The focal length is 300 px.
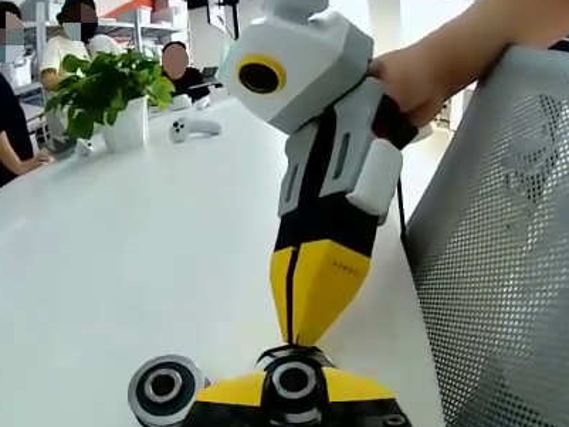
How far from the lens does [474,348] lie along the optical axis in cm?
13.5

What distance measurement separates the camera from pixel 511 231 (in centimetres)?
14.5

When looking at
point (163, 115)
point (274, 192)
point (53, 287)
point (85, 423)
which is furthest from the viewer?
point (163, 115)

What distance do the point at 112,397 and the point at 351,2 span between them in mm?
6095

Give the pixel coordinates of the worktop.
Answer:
[40, 304]

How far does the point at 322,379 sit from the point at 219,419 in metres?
0.047

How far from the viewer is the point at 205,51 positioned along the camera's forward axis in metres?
4.932

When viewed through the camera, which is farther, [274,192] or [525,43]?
[274,192]

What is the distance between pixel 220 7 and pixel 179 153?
180.0 centimetres

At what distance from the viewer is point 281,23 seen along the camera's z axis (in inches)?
5.26

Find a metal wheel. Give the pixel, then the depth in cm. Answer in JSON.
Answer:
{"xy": [291, 380], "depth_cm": 11.9}

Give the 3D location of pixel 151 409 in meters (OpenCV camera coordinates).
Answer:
(-0.062, 0.087, 0.105)

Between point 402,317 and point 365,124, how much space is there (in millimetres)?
116

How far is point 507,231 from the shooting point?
14.8cm

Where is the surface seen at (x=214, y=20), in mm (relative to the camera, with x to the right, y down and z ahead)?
(-478, -1291, 1665)

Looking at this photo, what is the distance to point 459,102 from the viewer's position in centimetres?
382.5

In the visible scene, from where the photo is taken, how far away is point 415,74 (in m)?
0.180

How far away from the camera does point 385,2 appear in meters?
4.393

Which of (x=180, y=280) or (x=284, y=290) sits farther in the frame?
(x=180, y=280)
